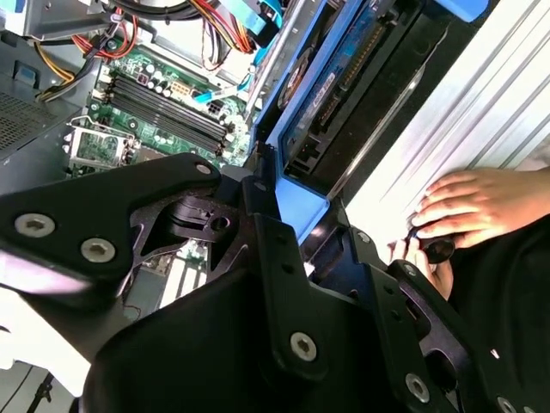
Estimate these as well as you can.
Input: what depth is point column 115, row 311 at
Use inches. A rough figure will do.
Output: 3 inches
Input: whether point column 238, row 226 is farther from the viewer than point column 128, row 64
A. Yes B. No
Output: B.
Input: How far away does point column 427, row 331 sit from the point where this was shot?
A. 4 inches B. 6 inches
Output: A.
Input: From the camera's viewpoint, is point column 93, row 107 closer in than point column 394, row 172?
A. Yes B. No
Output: A.
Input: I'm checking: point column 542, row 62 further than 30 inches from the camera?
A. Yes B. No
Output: B.
